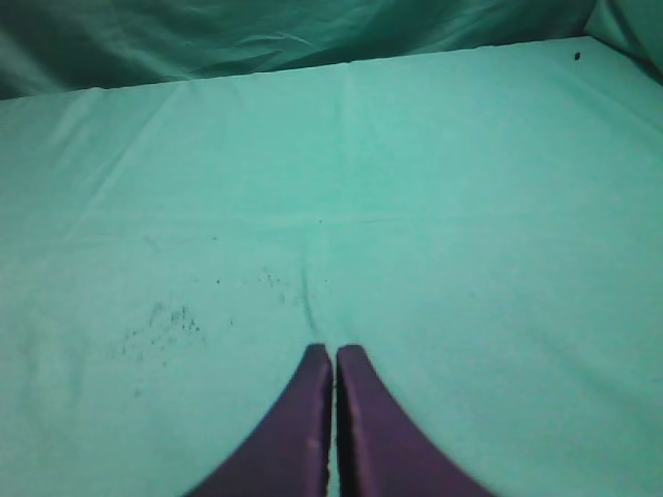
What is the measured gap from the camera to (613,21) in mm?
590

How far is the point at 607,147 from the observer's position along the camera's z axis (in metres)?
0.433

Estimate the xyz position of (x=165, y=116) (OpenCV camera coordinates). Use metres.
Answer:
(-0.203, -0.138, 0.616)

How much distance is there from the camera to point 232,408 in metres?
0.277

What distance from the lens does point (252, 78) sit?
67.7 cm

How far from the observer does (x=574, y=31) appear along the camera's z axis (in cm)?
65.5

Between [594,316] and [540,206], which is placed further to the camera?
[540,206]

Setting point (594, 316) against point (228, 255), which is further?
point (228, 255)

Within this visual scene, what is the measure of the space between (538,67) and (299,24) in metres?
0.312

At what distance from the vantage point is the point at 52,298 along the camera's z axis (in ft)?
1.216

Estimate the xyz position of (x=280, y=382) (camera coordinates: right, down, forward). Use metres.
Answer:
(-0.030, 0.085, 0.286)

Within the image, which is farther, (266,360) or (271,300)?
(271,300)

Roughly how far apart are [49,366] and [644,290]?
366 millimetres

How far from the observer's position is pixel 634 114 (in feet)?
1.546

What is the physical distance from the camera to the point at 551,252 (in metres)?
0.341

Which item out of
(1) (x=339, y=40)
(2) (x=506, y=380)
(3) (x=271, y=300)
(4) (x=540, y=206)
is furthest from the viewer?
(1) (x=339, y=40)

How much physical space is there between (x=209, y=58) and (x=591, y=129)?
51.0cm

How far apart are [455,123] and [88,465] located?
41.0cm

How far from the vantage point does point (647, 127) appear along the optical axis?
451 millimetres

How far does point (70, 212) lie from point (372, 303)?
30.4cm

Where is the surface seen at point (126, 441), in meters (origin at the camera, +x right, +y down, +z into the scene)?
(-0.109, 0.111, 0.270)

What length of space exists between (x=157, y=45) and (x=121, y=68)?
0.068 meters

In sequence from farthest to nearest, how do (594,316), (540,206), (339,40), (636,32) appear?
(339,40)
(636,32)
(540,206)
(594,316)
